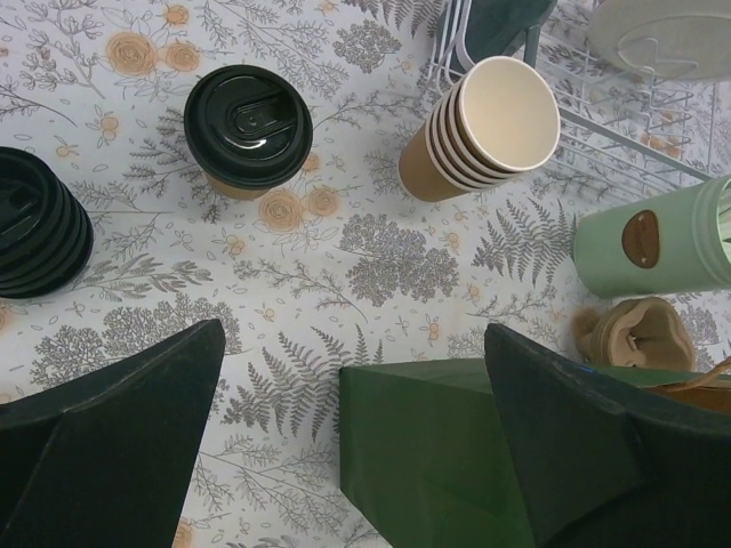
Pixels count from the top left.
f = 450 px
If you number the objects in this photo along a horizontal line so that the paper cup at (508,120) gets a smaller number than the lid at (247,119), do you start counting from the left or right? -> right
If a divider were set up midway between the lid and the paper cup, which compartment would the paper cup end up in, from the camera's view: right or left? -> right
